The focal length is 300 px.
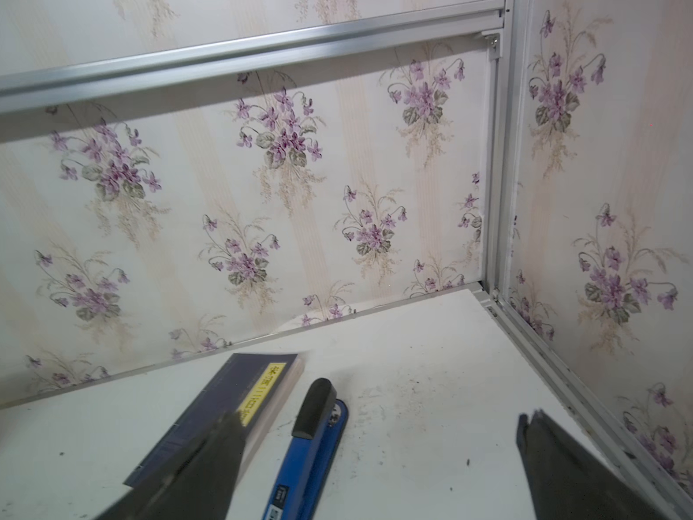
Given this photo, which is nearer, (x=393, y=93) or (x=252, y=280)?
(x=393, y=93)

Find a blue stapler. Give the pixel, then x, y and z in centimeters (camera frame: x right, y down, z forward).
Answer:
[311,453], at (-3.5, 18.4, 31.0)

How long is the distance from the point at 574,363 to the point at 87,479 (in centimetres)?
64.5

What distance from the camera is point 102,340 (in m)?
0.543

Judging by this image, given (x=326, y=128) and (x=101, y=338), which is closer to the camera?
(x=326, y=128)

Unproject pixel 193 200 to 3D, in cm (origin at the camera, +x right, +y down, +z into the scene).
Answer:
(-22.3, -8.2, 46.3)

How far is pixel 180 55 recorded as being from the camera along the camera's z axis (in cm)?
36.2

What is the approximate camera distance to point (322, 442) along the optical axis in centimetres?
34.2

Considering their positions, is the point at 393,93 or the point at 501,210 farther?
the point at 501,210

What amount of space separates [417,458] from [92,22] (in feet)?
1.907

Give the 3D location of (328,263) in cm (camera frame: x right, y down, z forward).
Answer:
(-2.9, 0.5, 52.6)

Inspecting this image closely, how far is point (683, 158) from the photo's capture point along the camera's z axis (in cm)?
22.9

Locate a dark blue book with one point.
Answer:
[225, 407]

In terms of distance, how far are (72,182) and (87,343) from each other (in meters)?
0.259

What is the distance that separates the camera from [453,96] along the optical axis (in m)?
0.423

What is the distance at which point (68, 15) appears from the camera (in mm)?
361

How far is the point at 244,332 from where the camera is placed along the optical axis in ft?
1.853

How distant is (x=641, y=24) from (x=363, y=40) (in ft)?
0.911

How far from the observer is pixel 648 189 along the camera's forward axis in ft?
0.859
